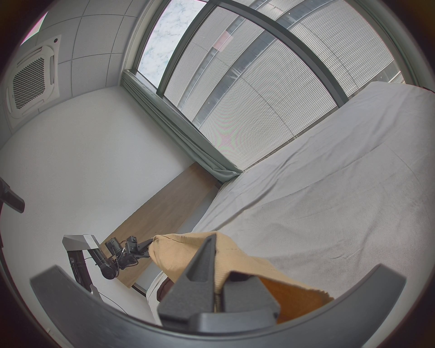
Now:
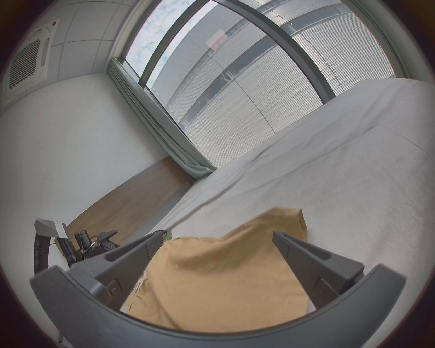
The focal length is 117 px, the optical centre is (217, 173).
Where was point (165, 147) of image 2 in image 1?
[191, 154]
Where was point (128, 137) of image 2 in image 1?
[155, 148]
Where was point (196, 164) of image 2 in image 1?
[223, 169]
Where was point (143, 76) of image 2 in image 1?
[160, 86]
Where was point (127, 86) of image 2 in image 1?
[145, 97]
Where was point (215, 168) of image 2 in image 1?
[241, 171]
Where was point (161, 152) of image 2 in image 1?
[188, 159]
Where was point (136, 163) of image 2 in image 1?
[166, 172]
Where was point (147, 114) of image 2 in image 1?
[171, 125]
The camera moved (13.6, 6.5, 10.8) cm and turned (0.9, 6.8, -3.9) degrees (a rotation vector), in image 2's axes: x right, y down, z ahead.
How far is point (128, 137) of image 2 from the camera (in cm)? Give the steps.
Match in image 1: (155, 148)
Lens distortion: too large to triangulate
Depth by eye ~ 112.4 cm
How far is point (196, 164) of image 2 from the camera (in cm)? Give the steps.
Match in image 1: (223, 169)
Lens distortion: small
With the camera's turn undone = (223, 169) rotated by (-0.9, -6.8, 3.9) degrees = (209, 171)
Disparity in x = 209 - 196 = 13 px
Pixels from centre = 209 - 217 = -8 px
Depth = (focal length * move right - pixels from centre * move ahead) / disparity = (117 * 13.6 - (-8) * 10.8) / 13 = (1591.2 - (-86.4)) / 13 = 1677.6 / 13 = 129.0 cm
